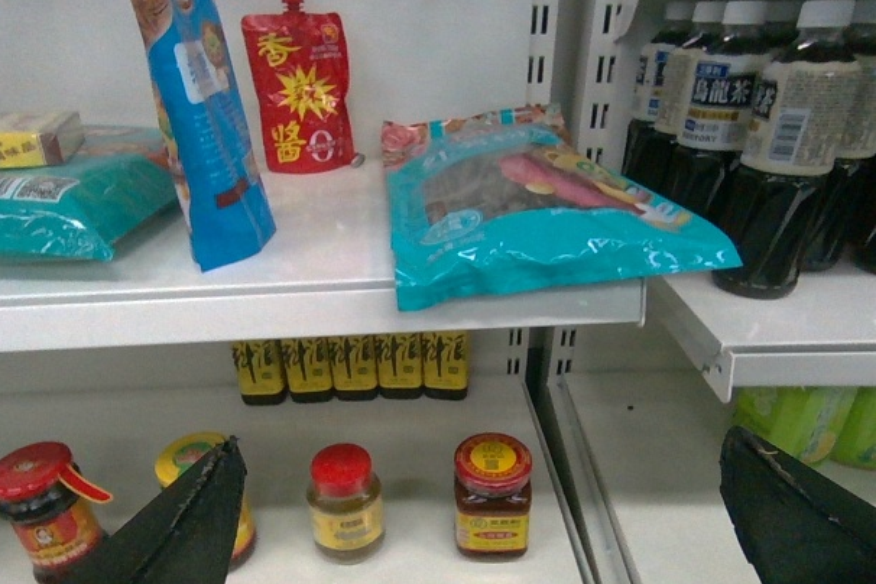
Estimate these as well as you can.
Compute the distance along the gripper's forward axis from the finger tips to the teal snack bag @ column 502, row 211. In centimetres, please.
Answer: 28.7cm
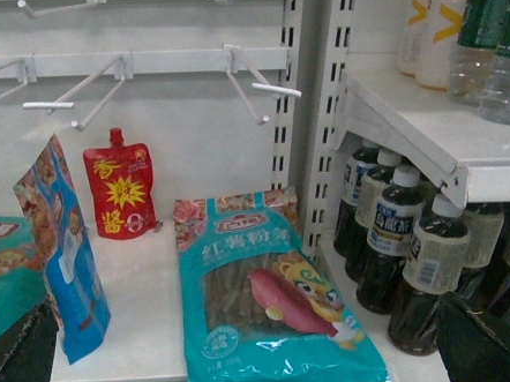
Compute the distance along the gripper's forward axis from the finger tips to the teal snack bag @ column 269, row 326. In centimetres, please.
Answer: 29.8cm
